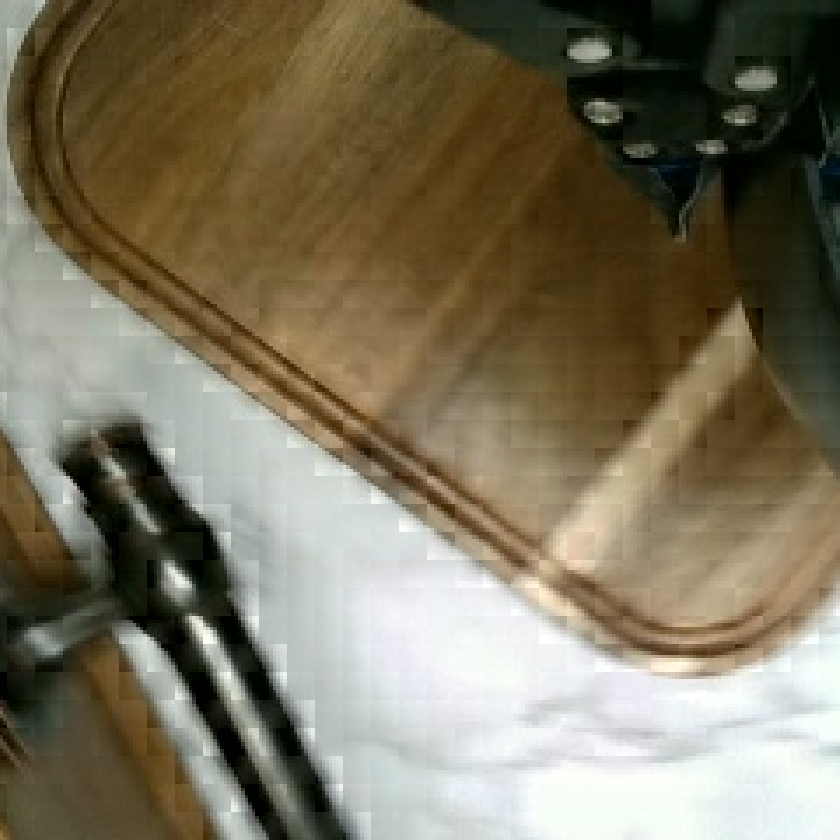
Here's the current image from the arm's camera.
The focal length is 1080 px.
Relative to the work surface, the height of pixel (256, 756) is 7.9 cm.
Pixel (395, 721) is 0.0 cm above the work surface.
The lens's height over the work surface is 35.9 cm.
